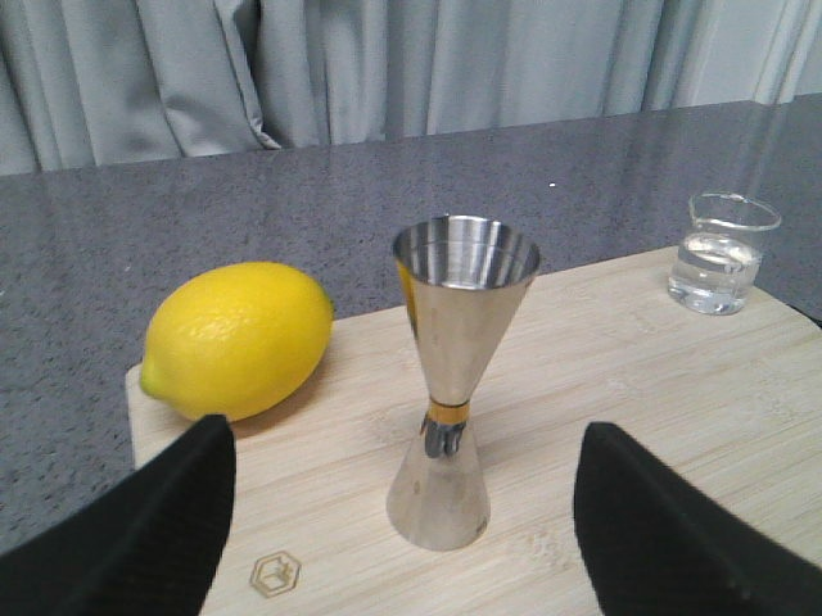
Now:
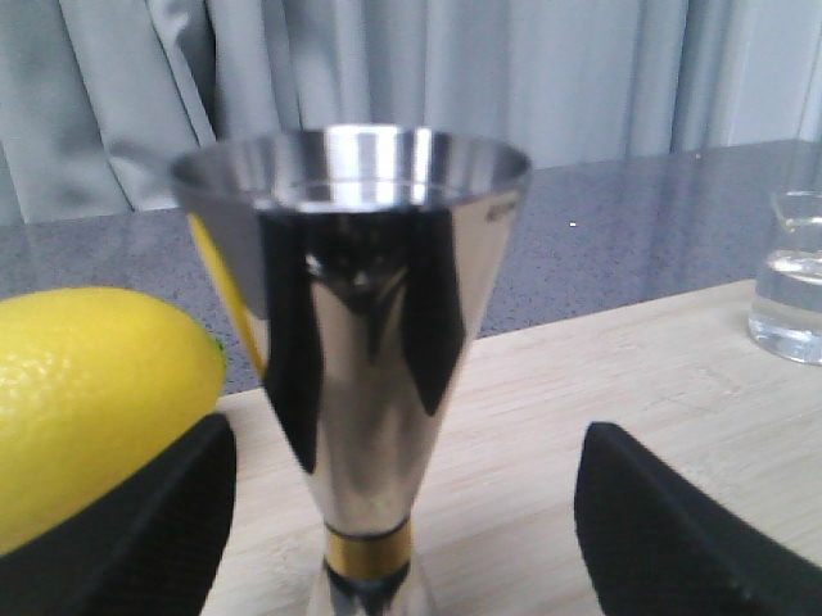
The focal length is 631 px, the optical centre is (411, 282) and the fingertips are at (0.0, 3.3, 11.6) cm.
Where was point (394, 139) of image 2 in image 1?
[481, 224]
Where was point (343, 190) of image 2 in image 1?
[455, 245]
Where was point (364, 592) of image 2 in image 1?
[444, 432]
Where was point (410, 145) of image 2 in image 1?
[488, 228]
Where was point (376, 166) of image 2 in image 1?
[471, 235]
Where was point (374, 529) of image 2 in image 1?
[453, 402]
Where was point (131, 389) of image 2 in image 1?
[299, 326]
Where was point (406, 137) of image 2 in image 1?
[487, 224]
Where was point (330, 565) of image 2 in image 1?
[429, 418]
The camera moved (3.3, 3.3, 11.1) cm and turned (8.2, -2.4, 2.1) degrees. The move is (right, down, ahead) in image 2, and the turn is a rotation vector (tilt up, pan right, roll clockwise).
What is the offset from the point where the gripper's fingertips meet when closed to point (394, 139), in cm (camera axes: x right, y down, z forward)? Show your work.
Match in image 1: (481, 224)
Lens distortion: small
Without the rotation = (481, 224) rotated by (-8.2, 2.4, -2.1) degrees = (507, 311)
Shift in y = 311 - 139 = 172 px
Pixels from centre = 311 - 282 = 29 px
Depth = (focal length × move down - pixels from centre × move ahead) / shift = (631 × 3.3 - 29 × 11.1) / 172 = (2082.3 - 321.9) / 172 = 1760.4 / 172 = 10.2 cm
Right of the camera = (x - centre x) × depth / focal length = (394 - 411) × 10.2 / 631 = -0.3 cm
Down from the camera = (y - centre y) × depth / focal length = (139 - 282) × 10.2 / 631 = -2.3 cm
From the fingertips = (right, down, depth) - fingertips = (-0.3, -2.3, 10.2) - (0.0, 3.3, 11.6) = (-0.3, -5.6, -1.4) cm
Would the fingertips close on that exact spot? no
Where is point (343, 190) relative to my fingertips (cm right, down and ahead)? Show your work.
Match in image 1: (455, 245)
Lens distortion: small
Without the rotation = (455, 245) rotated by (-8.2, 2.4, -2.1) degrees = (482, 333)
Shift in y = 333 - 190 = 143 px
Pixels from centre = 333 - 282 = 51 px
Depth = (focal length × move down - pixels from centre × move ahead) / shift = (631 × 3.3 - 51 × 11.1) / 143 = (2082.3 - 566.1) / 143 = 1516.2 / 143 = 10.6 cm
Right of the camera = (x - centre x) × depth / focal length = (343 - 411) × 10.6 / 631 = -1.1 cm
Down from the camera = (y - centre y) × depth / focal length = (190 - 282) × 10.6 / 631 = -1.5 cm
From the fingertips = (right, down, depth) - fingertips = (-1.1, -1.5, 10.6) - (0.0, 3.3, 11.6) = (-1.1, -4.8, -1.0) cm
Would the fingertips close on that exact spot? no
